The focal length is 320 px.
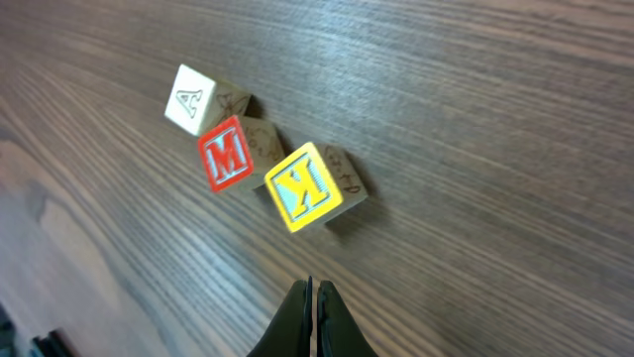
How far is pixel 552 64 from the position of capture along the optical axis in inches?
4.64

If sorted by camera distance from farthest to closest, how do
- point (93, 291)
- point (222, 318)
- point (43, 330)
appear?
point (43, 330)
point (93, 291)
point (222, 318)

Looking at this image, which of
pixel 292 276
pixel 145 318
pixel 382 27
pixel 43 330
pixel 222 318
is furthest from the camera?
pixel 43 330

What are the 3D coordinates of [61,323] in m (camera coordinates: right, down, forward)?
(-0.244, 0.141, 0.308)

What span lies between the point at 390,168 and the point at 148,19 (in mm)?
206

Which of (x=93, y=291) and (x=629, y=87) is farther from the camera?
(x=93, y=291)

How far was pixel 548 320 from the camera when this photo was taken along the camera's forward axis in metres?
0.120

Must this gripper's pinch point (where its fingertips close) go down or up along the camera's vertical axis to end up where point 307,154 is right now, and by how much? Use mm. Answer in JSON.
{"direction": "up", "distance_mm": 45}

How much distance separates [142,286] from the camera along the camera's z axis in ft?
0.797

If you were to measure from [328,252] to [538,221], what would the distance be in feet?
0.302

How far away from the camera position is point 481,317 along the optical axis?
0.131 metres

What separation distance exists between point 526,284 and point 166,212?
21.3 cm

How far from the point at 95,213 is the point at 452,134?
28.4cm

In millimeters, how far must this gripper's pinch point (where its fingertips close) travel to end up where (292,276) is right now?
84

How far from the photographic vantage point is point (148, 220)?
23.6 cm

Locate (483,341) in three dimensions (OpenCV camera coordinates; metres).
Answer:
(0.070, 0.068, 0.131)

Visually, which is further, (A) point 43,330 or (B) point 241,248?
(A) point 43,330

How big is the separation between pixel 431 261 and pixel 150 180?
7.79 inches

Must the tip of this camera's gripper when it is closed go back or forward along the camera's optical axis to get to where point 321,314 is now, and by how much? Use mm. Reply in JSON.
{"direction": "back", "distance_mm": 22}

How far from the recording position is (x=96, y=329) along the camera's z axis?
0.912 ft

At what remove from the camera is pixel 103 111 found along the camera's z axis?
260mm

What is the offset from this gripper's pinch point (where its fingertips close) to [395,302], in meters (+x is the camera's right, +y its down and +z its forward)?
(0.038, 0.023, 0.054)

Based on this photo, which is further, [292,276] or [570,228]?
[292,276]

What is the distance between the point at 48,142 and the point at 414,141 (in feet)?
1.133

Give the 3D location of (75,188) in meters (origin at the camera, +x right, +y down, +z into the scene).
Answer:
(-0.214, 0.010, 0.286)

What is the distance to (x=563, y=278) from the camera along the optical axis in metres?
0.118

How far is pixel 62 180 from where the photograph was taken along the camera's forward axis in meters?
0.297
